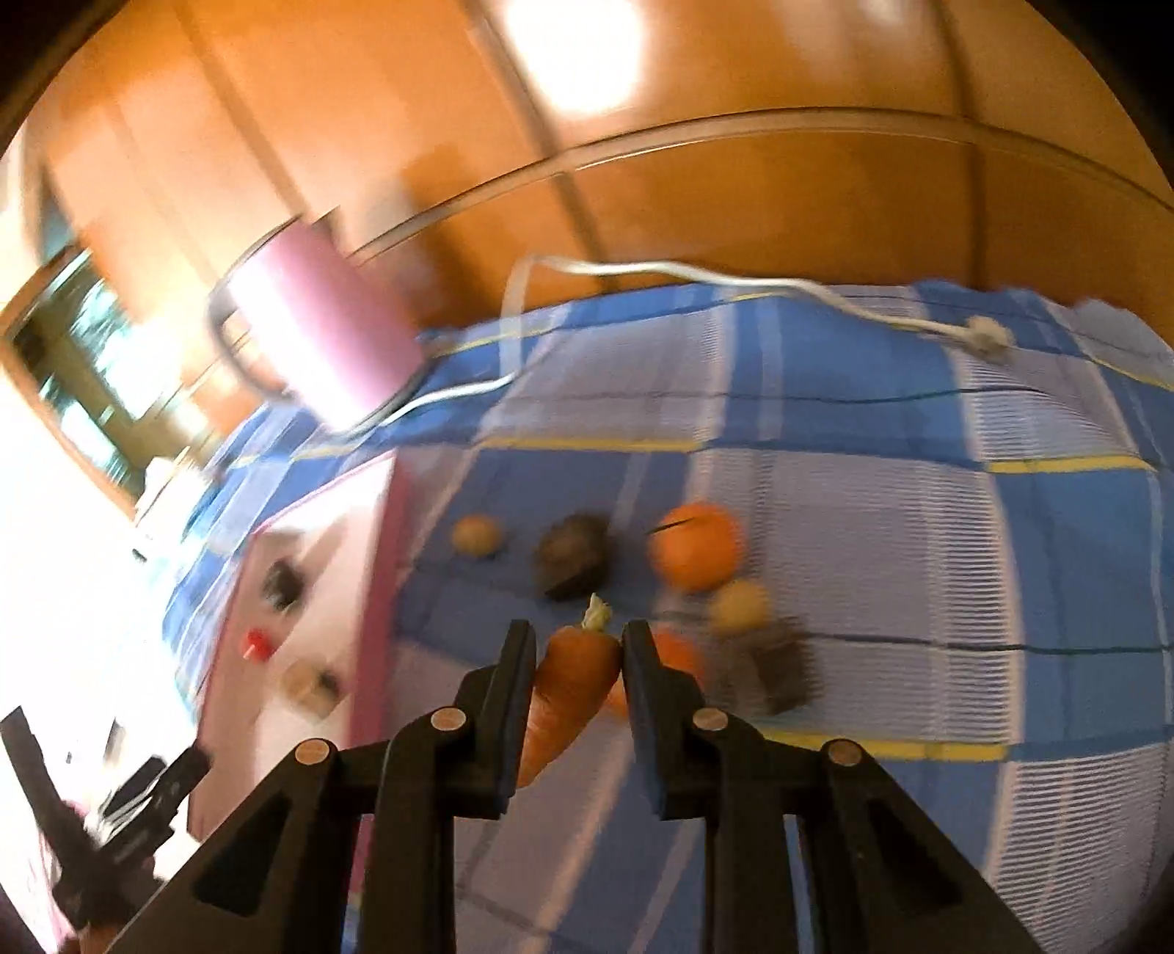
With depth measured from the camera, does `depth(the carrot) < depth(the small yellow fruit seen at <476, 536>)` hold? Yes.
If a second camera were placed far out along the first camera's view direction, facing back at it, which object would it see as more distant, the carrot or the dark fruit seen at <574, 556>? The carrot.
